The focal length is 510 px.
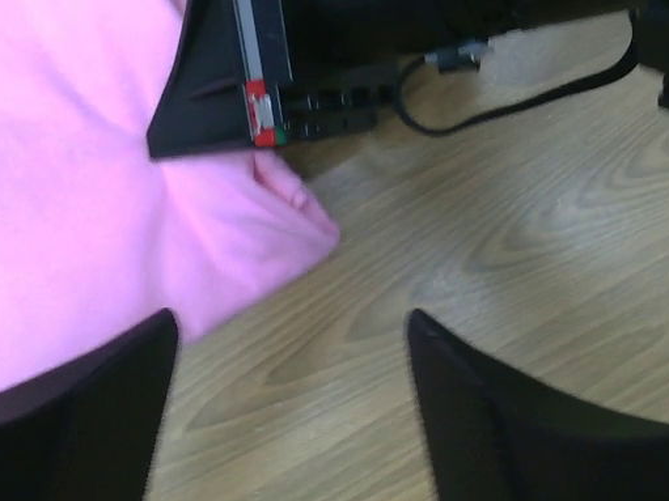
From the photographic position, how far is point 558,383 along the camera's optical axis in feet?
0.83

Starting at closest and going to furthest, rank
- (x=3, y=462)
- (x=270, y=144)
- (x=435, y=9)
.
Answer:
(x=3, y=462), (x=435, y=9), (x=270, y=144)

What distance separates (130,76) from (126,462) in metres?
0.18

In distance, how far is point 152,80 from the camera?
0.740 ft

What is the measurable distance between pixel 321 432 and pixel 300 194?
11.7 centimetres

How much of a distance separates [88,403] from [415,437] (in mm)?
196

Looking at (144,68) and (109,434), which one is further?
(144,68)

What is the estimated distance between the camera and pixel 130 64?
226 millimetres

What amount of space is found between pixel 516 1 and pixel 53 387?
133mm

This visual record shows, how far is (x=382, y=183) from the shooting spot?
0.791 feet

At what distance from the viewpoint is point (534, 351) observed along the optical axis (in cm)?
25.2

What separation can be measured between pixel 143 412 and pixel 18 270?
0.16m

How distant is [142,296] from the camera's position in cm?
23.6

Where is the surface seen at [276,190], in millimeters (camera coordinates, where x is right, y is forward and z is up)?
(-26, 230, 27)

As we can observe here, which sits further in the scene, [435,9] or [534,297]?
[534,297]

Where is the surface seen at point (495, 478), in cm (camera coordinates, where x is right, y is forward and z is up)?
(2.5, 8.0, -3.6)

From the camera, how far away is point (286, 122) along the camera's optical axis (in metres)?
0.15

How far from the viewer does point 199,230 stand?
0.23m

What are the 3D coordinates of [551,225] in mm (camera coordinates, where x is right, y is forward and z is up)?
(103, 247, 12)

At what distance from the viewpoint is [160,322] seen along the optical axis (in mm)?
132

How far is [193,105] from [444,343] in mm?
142

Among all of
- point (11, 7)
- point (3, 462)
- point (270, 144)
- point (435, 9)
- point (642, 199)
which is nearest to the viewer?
point (3, 462)
